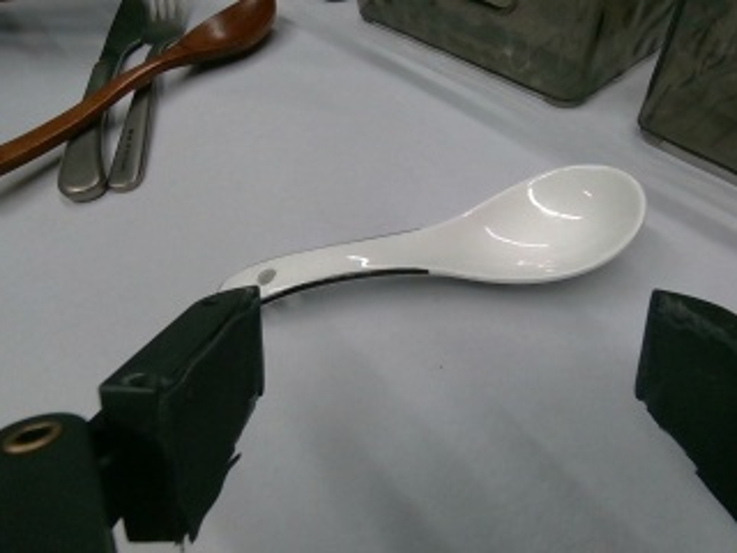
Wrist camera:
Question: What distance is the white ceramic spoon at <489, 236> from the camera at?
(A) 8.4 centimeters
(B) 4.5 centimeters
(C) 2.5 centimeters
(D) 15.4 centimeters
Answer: D

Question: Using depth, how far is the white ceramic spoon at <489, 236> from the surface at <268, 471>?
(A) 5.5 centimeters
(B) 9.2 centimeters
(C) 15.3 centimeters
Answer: B

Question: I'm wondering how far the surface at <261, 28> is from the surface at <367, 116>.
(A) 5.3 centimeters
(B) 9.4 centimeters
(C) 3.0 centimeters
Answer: B

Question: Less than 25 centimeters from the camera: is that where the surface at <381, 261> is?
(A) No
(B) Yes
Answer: B

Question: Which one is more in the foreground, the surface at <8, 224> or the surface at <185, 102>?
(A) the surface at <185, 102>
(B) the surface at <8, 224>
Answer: B

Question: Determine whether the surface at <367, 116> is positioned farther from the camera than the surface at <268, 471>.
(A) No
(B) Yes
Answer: B

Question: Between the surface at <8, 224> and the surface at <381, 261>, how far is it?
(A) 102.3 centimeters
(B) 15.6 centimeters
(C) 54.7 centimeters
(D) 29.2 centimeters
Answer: B

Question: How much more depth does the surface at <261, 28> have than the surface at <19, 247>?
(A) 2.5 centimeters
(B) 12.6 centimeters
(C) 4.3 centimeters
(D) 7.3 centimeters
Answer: D

